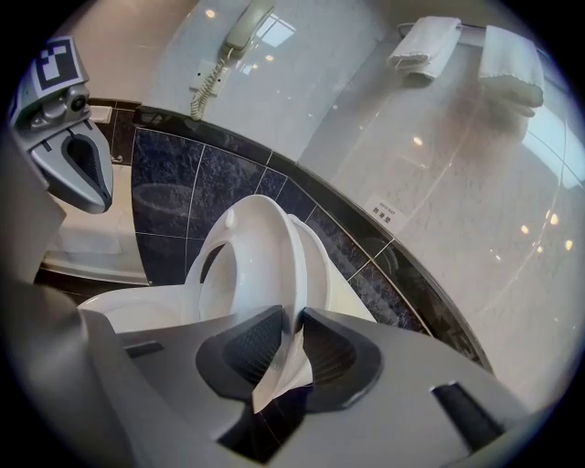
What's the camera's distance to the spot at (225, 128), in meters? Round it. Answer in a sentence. In camera coordinates, the spot at (225, 128) has a depth of 0.34 m.
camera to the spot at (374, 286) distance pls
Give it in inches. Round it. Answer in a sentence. Along the camera's viewing axis, the spot at (374, 286) is 11 in out.
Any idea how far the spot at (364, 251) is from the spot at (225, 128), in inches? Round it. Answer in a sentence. distance from the spot at (364, 251) to the spot at (225, 128) is roughly 21 in
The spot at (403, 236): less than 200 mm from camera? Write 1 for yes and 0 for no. 0
